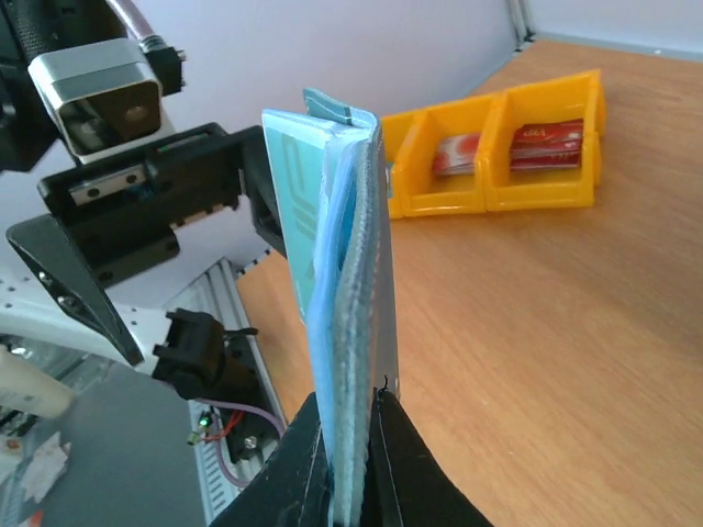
the surface at <287, 419> distance to camera (inches) ... 20.8
camera range to the surface at <353, 153> (inches) ... 3.7
the surface at <501, 195> z-depth (inches) ... 20.7
